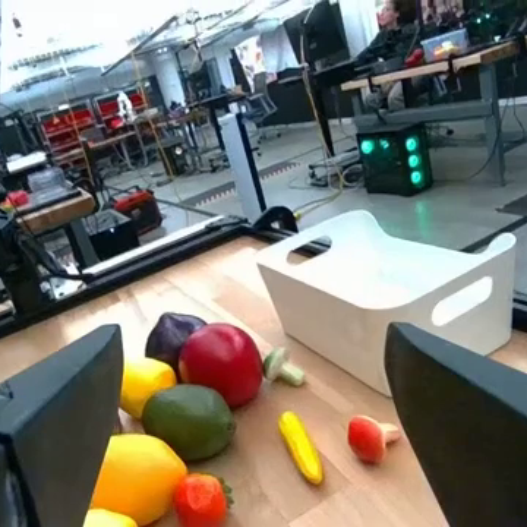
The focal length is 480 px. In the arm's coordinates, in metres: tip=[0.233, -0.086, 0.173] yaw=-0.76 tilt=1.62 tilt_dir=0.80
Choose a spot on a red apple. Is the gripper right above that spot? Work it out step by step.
Red apple: pixel (221, 360)
Spot straight below the gripper: below the image
Gap right in the image: about -0.039 m
Gap up in the image: about 0.237 m
Image right, in the arm's axes = (cos(yaw), sin(yaw)) = (cos(-0.76), sin(-0.76)) = (0.725, -0.689)
Image up, in the arm's axes = (-sin(yaw), cos(yaw)) = (0.689, 0.725)
Move = gap right * image right + gap up * image up = -0.039 * (0.725, -0.689) + 0.237 * (0.689, 0.725) = (0.135, 0.199) m
Target = tip + move = (0.233, -0.086) + (0.135, 0.199) = (0.368, 0.113) m
Length of the move = sqrt(0.135^2 + 0.199^2) = 0.240 m
Lined up (within 0.02 m)? 0.240 >= 0.02, so no
